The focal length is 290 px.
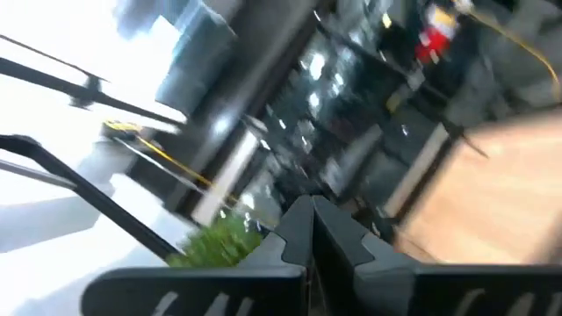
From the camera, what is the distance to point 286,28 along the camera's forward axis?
3905 millimetres

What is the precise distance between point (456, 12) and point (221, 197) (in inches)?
131.00

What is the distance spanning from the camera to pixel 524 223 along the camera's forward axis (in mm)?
333

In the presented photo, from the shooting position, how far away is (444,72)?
327.7cm

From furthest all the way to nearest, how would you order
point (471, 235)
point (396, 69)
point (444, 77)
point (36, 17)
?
point (396, 69), point (444, 77), point (36, 17), point (471, 235)

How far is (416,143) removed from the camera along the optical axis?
10.767 feet

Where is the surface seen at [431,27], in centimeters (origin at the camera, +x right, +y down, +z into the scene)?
(125.5, -113.3, 245.1)

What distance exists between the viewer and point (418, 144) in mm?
3277

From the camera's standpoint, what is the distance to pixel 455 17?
241.6 centimetres

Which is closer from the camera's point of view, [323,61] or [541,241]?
[541,241]

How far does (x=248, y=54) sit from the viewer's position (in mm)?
3922

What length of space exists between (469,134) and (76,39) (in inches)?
99.18

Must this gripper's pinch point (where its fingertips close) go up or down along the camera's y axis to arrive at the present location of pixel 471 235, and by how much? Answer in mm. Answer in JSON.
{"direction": "down", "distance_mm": 95}

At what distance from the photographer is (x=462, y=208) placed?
0.486 meters

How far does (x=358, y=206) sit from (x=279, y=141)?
3.213m

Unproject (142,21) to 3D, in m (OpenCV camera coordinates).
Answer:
(-1.209, -1.154, 2.382)

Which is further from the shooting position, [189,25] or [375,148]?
[189,25]

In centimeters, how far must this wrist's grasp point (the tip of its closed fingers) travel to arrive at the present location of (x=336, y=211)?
2.1

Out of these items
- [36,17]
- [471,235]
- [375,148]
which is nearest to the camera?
[471,235]

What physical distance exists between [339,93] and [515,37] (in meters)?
2.007

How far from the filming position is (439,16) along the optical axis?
2.450m

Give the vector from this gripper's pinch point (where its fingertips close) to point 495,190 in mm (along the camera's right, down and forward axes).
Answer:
(312, 30, 328)

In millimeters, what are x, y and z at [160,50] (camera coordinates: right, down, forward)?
(-1220, -1045, 2744)

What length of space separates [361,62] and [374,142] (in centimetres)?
307.9

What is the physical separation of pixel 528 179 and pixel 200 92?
12.693 feet

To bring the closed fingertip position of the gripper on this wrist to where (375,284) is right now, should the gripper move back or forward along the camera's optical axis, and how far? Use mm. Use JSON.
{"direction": "back", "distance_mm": 60}

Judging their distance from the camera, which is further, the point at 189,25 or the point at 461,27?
the point at 189,25
